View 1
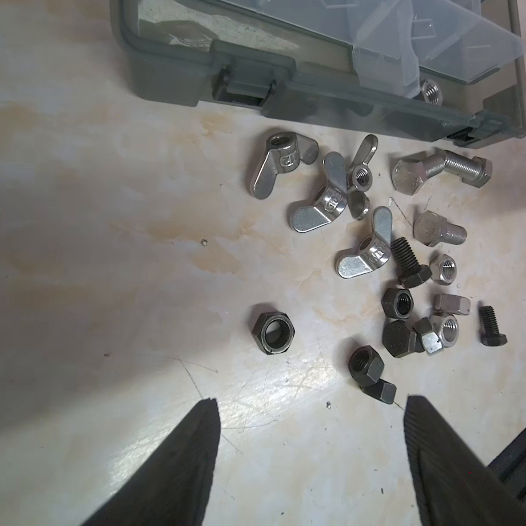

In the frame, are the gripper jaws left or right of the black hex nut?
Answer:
left
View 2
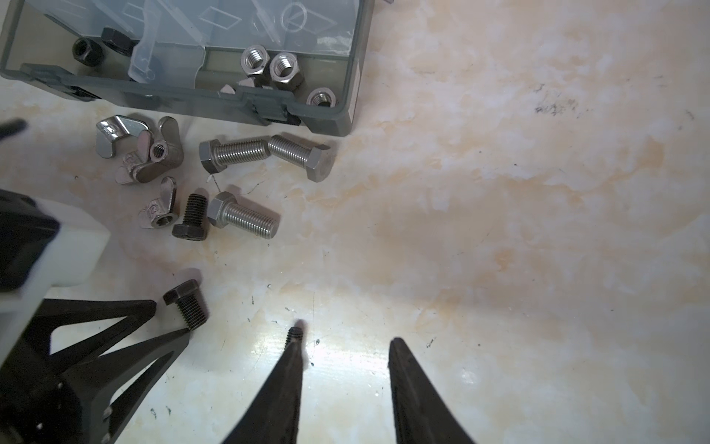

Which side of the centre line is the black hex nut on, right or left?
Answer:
left
